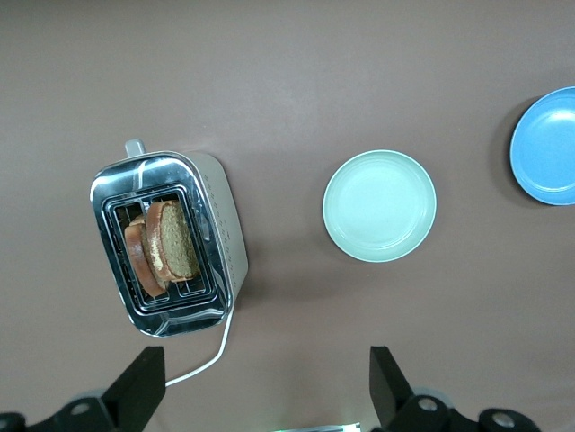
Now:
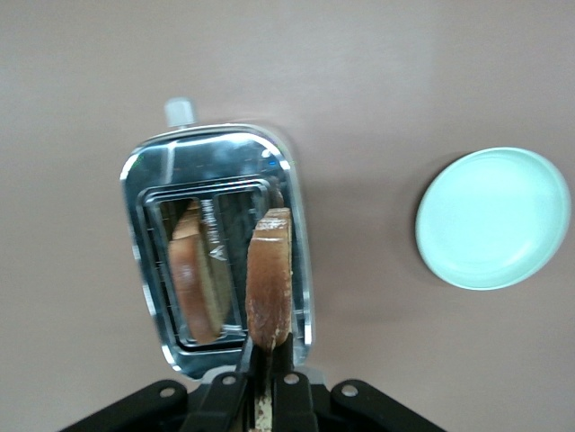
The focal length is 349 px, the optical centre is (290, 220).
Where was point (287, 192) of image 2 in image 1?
[198, 191]
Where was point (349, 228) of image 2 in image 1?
[275, 224]
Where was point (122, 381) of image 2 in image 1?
[112, 370]
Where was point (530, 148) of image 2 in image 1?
[400, 149]
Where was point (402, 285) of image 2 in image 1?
[324, 266]
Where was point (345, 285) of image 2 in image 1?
[279, 270]
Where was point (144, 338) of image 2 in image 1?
[126, 331]
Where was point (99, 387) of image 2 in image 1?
[93, 378]
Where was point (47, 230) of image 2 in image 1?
[45, 250]
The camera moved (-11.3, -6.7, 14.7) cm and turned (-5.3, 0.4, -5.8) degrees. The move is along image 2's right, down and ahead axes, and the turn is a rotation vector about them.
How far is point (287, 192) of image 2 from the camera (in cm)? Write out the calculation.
Match in image 1: (198, 191)
Lens distortion: small
Without the rotation = (198, 191) rotated by (5.3, -0.4, 5.8) degrees = (199, 149)
Disparity in x = 199 - 287 = -88 px
Pixels from centre = 199 - 290 = -91 px
Depth = (focal length * move right - pixels from centre * move ahead) / disparity = (349 * (-11.3) - (-91) * 14.7) / (-88) = (-3943.7 - (-1337.7)) / (-88) = -2606 / (-88) = 29.6 cm
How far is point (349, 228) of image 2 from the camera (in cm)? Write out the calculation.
Match in image 1: (275, 224)
Lens distortion: small
Without the rotation = (275, 224) rotated by (5.3, -0.4, 5.8) degrees = (274, 190)
Disparity in x = 274 - 349 = -75 px
Pixels from centre = 274 - 290 = -16 px
Depth = (focal length * move right - pixels from centre * move ahead) / disparity = (349 * (-11.3) - (-16) * 14.7) / (-75) = (-3943.7 - (-235.2)) / (-75) = -3708.5 / (-75) = 49.4 cm
